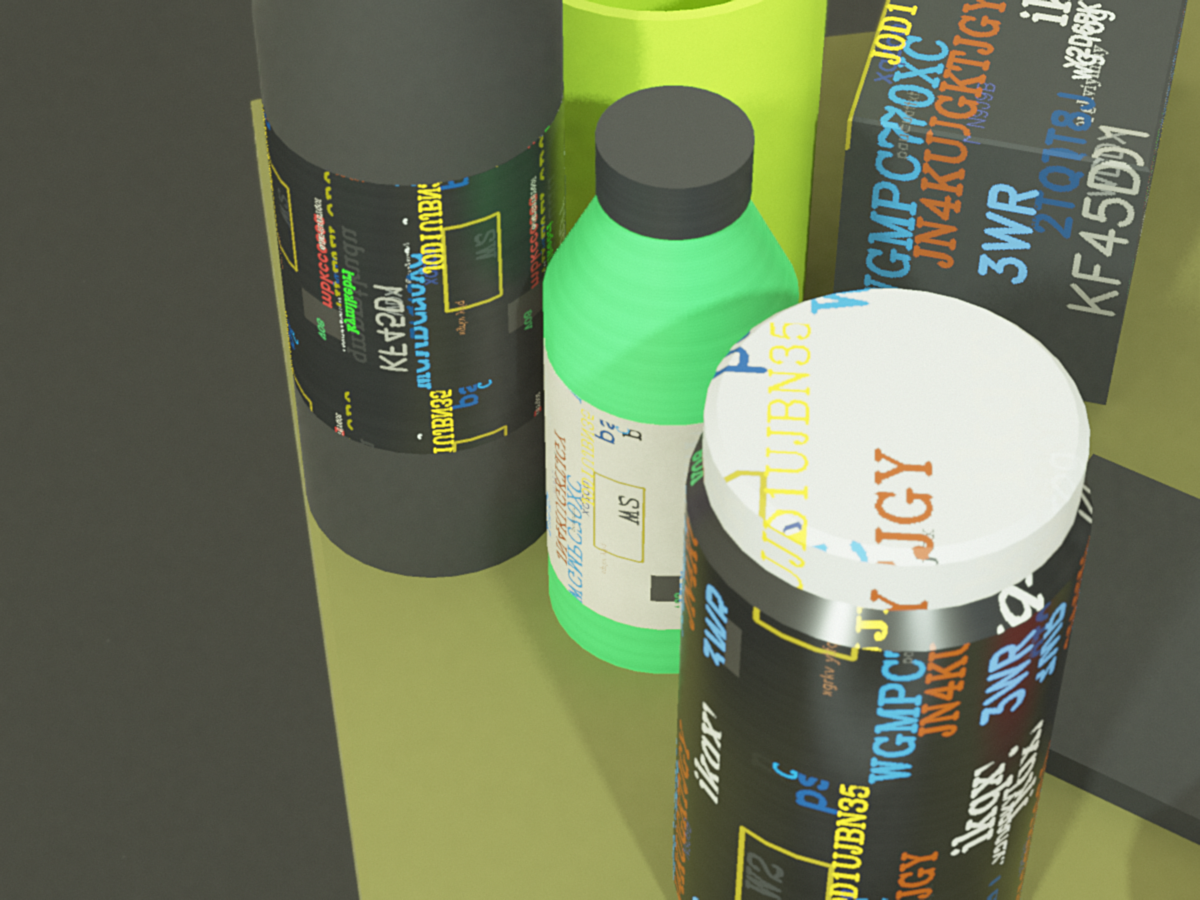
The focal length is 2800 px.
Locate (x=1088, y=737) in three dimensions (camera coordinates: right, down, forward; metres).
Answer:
(0.101, 0.060, 0.579)

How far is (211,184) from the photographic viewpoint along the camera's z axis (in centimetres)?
207.8

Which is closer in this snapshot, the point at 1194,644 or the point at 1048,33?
the point at 1194,644

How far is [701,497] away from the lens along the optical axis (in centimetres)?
47.5

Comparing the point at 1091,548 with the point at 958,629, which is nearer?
the point at 958,629

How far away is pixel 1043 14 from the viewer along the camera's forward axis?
639 millimetres

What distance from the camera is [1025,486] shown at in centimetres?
45.3

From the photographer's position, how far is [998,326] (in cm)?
47.9

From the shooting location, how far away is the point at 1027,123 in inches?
24.11

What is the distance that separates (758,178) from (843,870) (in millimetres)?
183

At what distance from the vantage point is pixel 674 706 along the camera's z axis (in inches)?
23.40

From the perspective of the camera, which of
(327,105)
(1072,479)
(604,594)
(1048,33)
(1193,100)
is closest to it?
(1072,479)

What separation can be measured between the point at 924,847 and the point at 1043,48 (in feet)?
0.701

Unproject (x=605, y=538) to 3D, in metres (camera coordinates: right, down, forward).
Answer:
(0.001, 0.018, 0.574)

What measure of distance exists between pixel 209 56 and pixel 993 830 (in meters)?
1.760

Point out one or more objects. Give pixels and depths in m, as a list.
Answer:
- bottle (646, 357): 0.534 m

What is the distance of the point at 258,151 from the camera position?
2.366 feet

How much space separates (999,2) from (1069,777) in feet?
0.597
